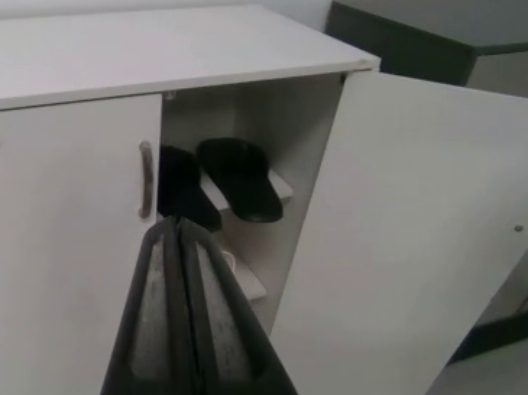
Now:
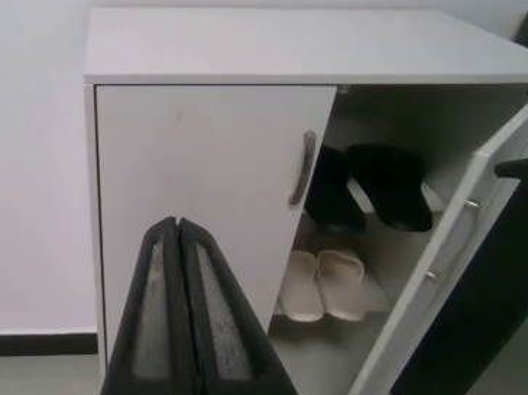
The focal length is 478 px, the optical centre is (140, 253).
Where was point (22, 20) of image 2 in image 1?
out of view
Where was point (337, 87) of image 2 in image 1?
[163, 94]
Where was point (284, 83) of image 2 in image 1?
[105, 96]
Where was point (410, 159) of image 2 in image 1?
[255, 151]
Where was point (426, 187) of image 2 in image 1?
[273, 176]
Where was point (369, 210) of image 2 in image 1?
[224, 206]
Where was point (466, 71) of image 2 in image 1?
[281, 66]
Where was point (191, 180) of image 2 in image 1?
[29, 209]
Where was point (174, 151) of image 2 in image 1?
[1, 182]
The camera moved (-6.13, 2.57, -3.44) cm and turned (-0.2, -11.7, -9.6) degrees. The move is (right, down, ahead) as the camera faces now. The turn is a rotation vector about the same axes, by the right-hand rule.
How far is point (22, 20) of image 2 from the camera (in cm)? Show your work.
Same point in image 1: out of view, so can't triangulate
Depth: about 68.8 cm
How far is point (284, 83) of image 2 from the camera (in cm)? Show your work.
Same point in image 1: (105, 96)
Lens distortion: small
Corrected for the turn = (105, 96) rotated by (0.2, 11.7, 9.6) degrees = (230, 97)
Parallax in x = 230 - 284 = -54 px
Pixels from centre = 230 - 140 = 90 px
Depth = (focal length * move right - pixels from centre * move ahead) / parallax = (478 * (-6.13) - 90 * (-3.44)) / (-54) = (-2930.14 - (-309.6)) / (-54) = -2620.54 / (-54) = 48.5 cm
